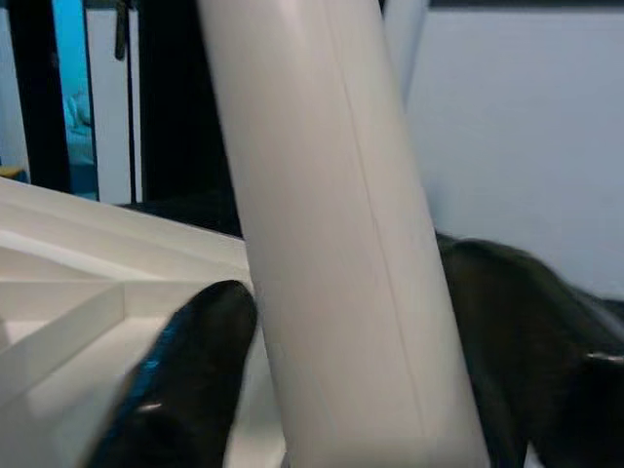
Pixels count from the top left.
Input: Distance of point (417, 224) from camera < 40 mm?
(1) Yes
(2) No
Output: 2
Input: Need depth of point (293, 357) from the camera.
(1) 50 mm
(2) 121 mm
(3) 78 mm
(4) 32 mm
Output: 3
Input: Point (387, 59) to point (303, 310), how far?
(1) 98 mm
(2) 57 mm
Output: 2
Input: Point (457, 387) is how far from point (438, 385)? Roughly is fine.
Output: 5 mm
Input: What's the distance from my viewpoint to point (378, 138)?
(1) 18 mm
(2) 78 mm
(3) 38 mm
(4) 9 mm
Output: 2
Input: What's the depth to point (438, 385)?
(1) 73 mm
(2) 13 mm
(3) 23 mm
(4) 41 mm
Output: 1
Input: What's the range from the camera to point (387, 59)?
(1) 61 mm
(2) 86 mm
Output: 2
